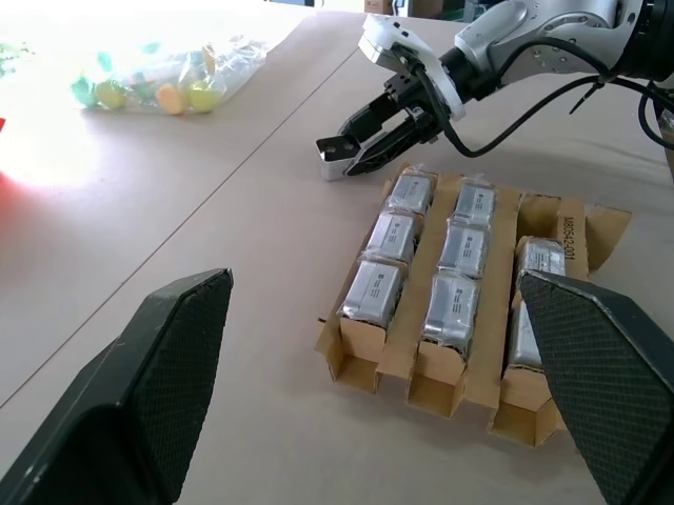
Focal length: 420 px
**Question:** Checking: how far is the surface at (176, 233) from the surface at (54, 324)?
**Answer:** 4.1 inches

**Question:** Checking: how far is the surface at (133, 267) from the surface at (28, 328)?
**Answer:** 2.9 inches

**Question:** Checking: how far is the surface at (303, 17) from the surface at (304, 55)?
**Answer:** 6.5 inches

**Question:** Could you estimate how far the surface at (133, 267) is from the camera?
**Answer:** 11.9 inches

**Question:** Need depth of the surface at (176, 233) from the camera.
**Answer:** 13.0 inches

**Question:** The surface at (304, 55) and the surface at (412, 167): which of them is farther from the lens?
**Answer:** The surface at (304, 55)

